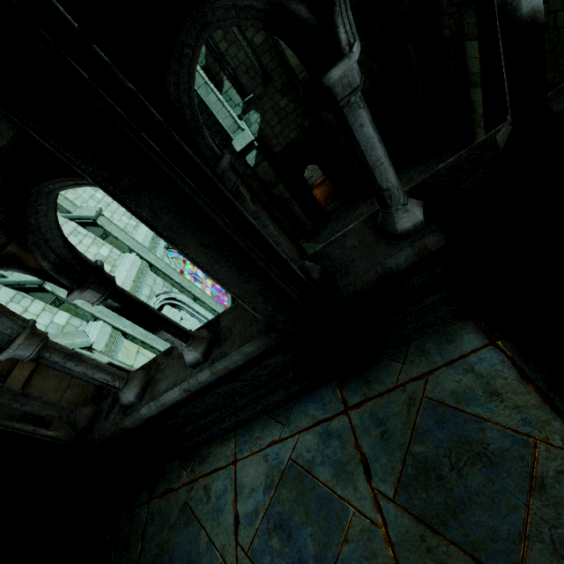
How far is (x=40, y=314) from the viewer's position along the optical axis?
6.81 metres

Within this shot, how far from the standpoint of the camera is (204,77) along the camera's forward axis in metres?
10.0

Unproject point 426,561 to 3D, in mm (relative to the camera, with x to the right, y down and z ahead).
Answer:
(904, 1755, 1769)

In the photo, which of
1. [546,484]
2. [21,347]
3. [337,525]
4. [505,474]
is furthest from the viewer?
[21,347]

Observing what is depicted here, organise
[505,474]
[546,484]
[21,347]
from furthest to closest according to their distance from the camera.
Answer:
1. [21,347]
2. [505,474]
3. [546,484]

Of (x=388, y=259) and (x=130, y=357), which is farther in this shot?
(x=130, y=357)

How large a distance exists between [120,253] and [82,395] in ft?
25.5

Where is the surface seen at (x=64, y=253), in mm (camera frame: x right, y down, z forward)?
(-1526, -201, 1981)

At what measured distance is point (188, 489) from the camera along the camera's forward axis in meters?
3.16

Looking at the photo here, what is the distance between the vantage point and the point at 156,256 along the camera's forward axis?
11008mm

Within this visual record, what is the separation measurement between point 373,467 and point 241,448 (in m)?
1.48

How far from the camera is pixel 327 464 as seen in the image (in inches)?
96.5

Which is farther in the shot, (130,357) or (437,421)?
(130,357)

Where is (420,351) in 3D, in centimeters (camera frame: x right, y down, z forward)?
(126, 63, 255)

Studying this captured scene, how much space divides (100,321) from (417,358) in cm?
798

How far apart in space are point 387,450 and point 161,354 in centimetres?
256

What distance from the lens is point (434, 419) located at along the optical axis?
218 centimetres

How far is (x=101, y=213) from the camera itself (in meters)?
9.72

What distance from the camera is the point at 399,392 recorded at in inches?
96.6

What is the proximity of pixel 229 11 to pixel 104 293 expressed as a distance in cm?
194

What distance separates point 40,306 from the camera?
22.7 ft

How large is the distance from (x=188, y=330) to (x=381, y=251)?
192cm

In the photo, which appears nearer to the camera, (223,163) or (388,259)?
(223,163)
